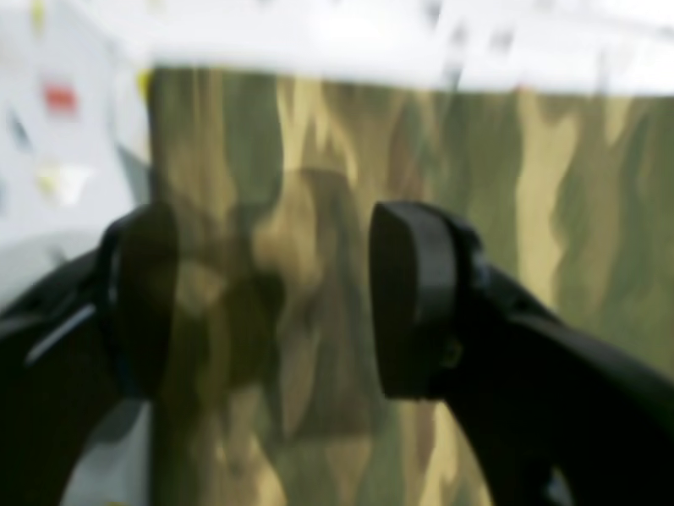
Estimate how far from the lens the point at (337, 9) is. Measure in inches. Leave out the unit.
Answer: 5.2
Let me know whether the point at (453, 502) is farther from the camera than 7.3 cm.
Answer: yes
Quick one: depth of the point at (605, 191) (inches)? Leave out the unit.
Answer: 6.1
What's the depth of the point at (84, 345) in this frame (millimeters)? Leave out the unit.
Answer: 73
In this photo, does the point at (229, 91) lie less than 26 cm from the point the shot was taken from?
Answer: yes
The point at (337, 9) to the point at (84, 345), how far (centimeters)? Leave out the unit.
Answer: 11.2
